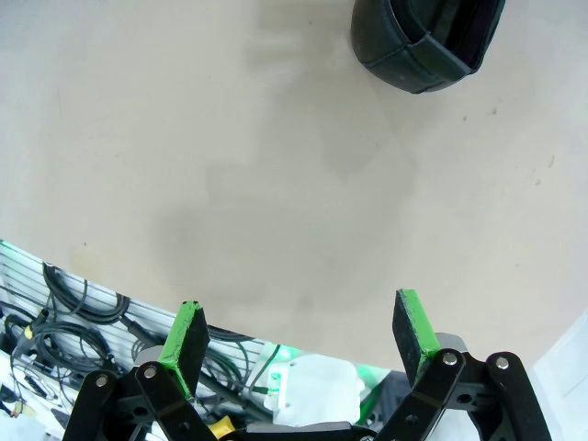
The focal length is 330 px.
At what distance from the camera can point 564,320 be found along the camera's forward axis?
0.324m

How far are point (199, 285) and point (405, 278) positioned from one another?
0.191 m

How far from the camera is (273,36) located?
19.5cm

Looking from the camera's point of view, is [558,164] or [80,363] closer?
[558,164]

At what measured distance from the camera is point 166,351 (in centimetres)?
10.1

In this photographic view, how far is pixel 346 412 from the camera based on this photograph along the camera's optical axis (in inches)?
19.52

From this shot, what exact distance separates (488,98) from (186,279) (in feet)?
0.986

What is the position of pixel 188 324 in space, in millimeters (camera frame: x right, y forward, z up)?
(-39, 116, -35)

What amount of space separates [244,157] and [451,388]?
8.11 inches

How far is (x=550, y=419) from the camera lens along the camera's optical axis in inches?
11.50

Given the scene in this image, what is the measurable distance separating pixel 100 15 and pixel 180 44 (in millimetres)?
75

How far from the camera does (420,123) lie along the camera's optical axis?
0.221 metres

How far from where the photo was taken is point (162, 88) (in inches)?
8.46

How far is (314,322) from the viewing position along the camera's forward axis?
1.066 feet

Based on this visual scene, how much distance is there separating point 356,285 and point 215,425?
22.68 inches

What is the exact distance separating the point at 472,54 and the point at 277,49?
131mm

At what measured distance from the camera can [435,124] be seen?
8.68 inches

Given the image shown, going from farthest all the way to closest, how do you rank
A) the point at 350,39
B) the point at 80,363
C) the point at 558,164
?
the point at 80,363, the point at 558,164, the point at 350,39

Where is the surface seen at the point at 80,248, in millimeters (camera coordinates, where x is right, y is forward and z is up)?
(-219, 293, -20)

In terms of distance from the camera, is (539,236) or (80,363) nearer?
(539,236)

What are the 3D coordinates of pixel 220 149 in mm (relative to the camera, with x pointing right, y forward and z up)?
(-55, 238, 59)

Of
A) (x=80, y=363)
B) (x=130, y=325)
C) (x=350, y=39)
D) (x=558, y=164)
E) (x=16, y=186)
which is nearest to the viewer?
(x=350, y=39)

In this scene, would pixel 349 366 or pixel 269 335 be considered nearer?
pixel 269 335
